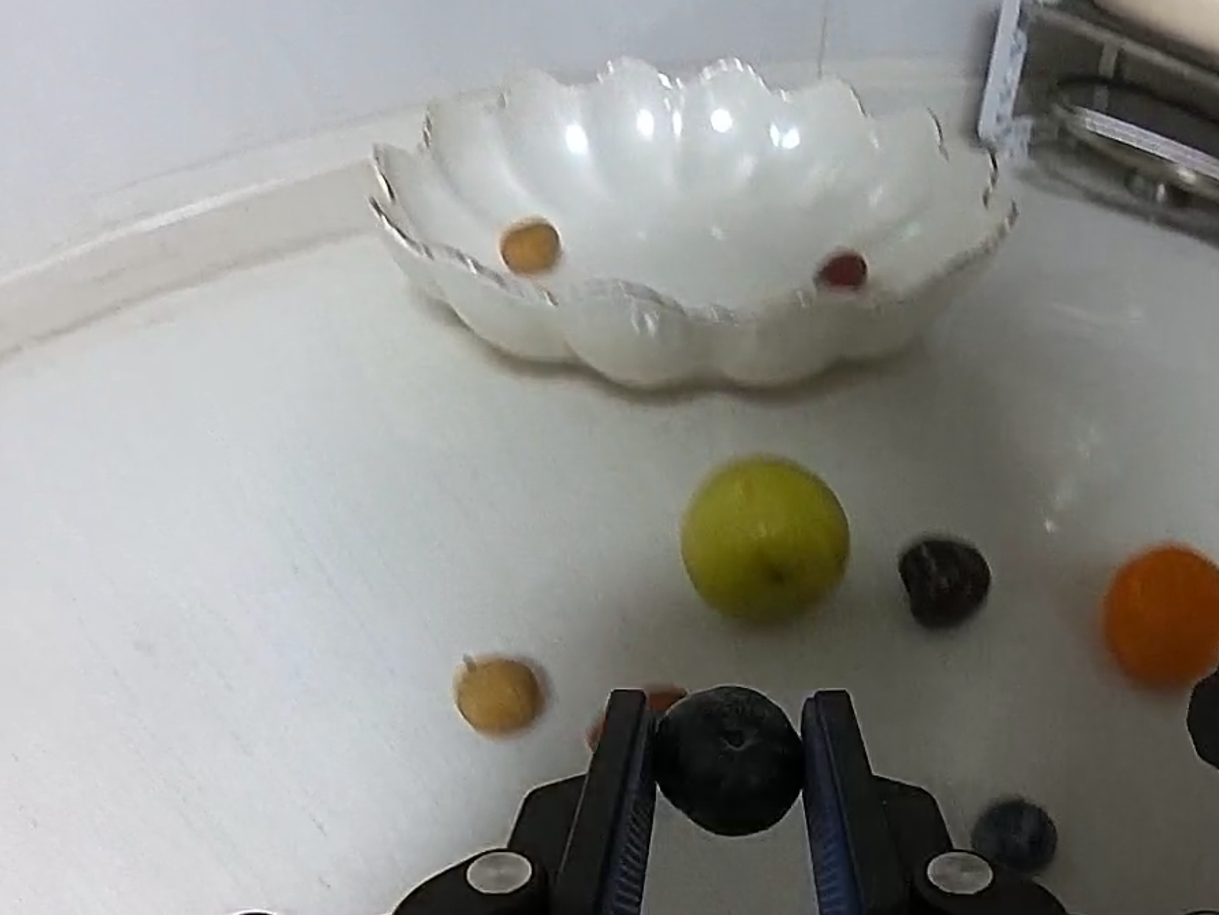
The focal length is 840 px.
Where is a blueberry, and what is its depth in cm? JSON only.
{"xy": [729, 759], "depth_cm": 11.3}
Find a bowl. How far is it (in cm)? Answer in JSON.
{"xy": [737, 352], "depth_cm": 28.3}
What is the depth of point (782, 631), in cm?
25.2
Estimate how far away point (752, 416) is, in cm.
32.6
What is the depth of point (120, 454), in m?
0.290
